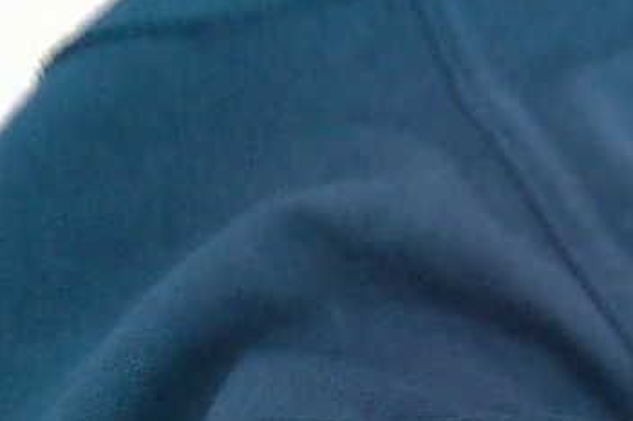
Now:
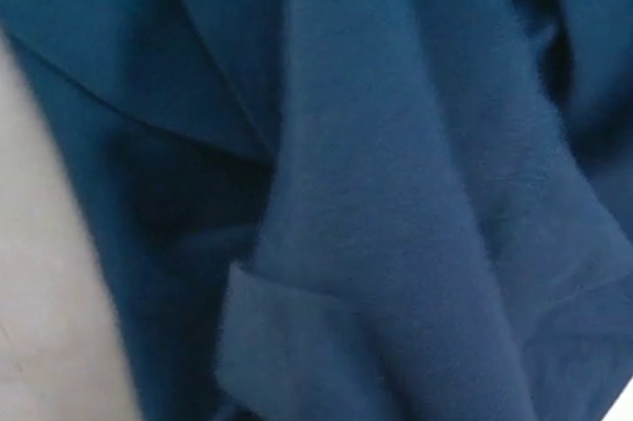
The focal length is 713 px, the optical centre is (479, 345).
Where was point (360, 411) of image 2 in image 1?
moved
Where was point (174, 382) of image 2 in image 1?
out of view
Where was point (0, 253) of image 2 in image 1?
out of view
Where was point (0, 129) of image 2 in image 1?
out of view
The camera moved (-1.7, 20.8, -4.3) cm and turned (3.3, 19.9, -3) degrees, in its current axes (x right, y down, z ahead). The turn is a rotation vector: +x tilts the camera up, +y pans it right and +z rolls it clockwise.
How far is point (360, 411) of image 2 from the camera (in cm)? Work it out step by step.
Same point in image 1: it moved, so can't triangulate
Depth ≈ 7.6 cm
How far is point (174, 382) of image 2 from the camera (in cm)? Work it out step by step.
Same point in image 1: out of view, so can't triangulate
Depth ≈ 15.9 cm
